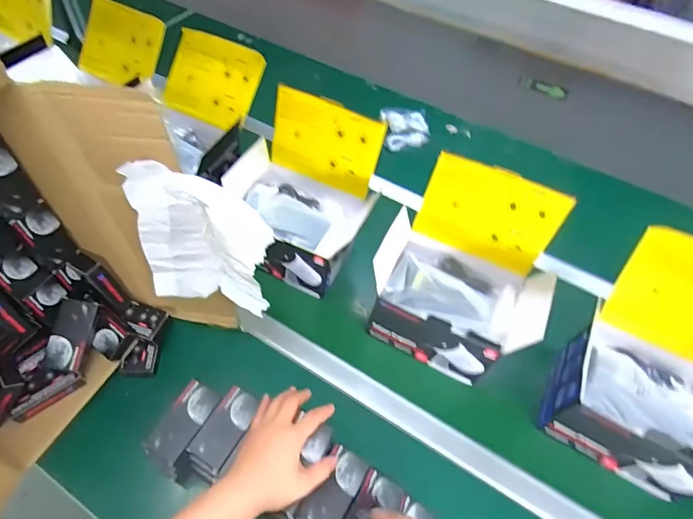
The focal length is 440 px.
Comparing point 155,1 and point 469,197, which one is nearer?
point 469,197

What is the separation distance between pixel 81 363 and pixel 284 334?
0.331 meters

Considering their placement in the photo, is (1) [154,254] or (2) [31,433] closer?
(1) [154,254]

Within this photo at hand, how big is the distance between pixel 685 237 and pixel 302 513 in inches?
25.49

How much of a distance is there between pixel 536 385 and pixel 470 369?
8.27 inches

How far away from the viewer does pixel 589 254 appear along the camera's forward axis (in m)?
1.195

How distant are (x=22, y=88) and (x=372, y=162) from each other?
49.6 centimetres

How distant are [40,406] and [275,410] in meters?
0.381

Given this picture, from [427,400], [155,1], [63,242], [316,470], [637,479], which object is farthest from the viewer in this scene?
[155,1]

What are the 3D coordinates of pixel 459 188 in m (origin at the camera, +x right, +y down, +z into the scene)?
(0.173, -0.112, 0.703)

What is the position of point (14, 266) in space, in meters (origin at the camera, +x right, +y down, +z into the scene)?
(-0.470, 0.009, 0.581)

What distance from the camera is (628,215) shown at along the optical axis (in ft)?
3.643

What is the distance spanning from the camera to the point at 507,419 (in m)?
0.901

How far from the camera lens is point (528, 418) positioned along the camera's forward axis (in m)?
0.876

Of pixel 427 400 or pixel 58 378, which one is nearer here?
pixel 58 378

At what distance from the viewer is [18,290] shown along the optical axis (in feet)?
1.947

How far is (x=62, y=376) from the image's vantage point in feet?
2.076

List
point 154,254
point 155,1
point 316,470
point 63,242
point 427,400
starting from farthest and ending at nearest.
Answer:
point 155,1
point 427,400
point 63,242
point 154,254
point 316,470

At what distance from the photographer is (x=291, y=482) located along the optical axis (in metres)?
0.454

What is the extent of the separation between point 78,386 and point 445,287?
0.606 metres

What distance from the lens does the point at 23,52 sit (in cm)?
84.9

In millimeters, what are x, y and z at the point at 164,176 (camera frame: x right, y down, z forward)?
(-198, -91, 462)

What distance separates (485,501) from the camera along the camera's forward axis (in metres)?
0.728
